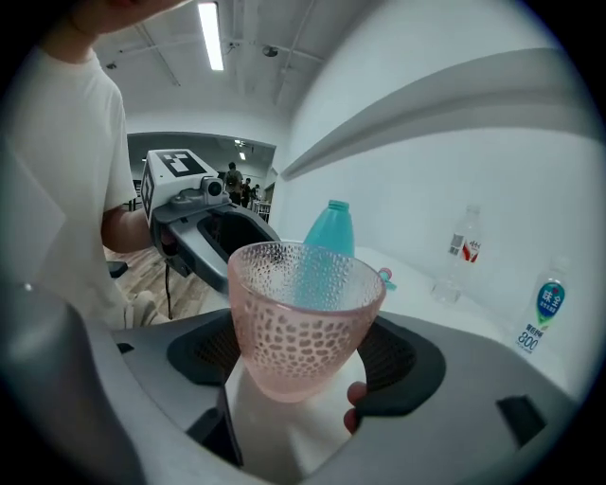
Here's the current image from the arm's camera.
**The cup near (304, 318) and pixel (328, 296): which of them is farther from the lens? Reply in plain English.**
In terms of distance to the camera, between the cup near (304, 318) and pixel (328, 296) the larger belongs to pixel (328, 296).

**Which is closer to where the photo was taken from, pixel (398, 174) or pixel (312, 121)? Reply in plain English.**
In the comparison between pixel (398, 174) and pixel (312, 121), the closer to the camera is pixel (398, 174).

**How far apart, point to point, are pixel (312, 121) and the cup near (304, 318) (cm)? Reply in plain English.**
The distance of pixel (312, 121) from the cup near (304, 318) is about 180.8 cm.

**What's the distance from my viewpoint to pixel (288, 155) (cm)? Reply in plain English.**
From the viewpoint of this photo, pixel (288, 155) is 226.6 cm away.

